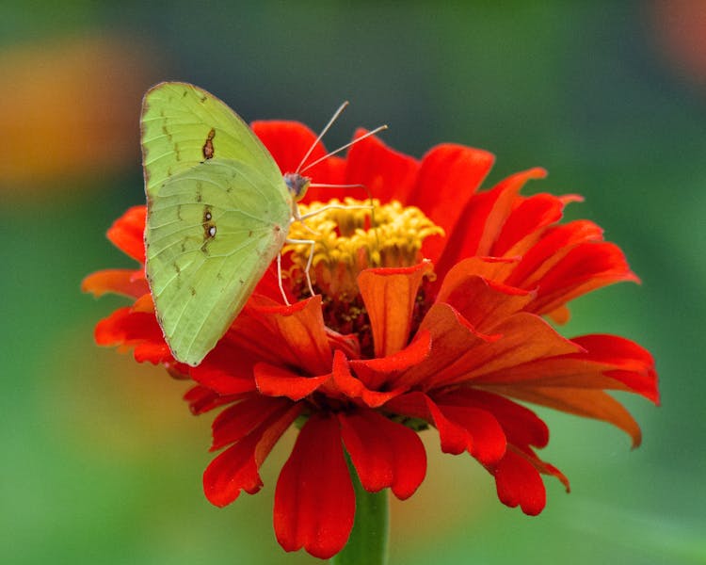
Input: Set the gripper width for the green butterfly at (208, 215): how wide is it?
[A] 0.9 cm [B] 1.9 cm [C] 0.4 cm
Output: [B] 1.9 cm
Input: What would a ruler say the green butterfly at (208, 215) is, lengthwise?
[A] 1.9 cm [B] 1.1 cm [C] 6.1 cm [D] 3.5 cm
Output: [D] 3.5 cm
Input: Tell me the actual length of the red flower at (399, 339).
[A] 6.7 cm [B] 10.1 cm [C] 4.4 cm [D] 2.9 cm
Output: [A] 6.7 cm
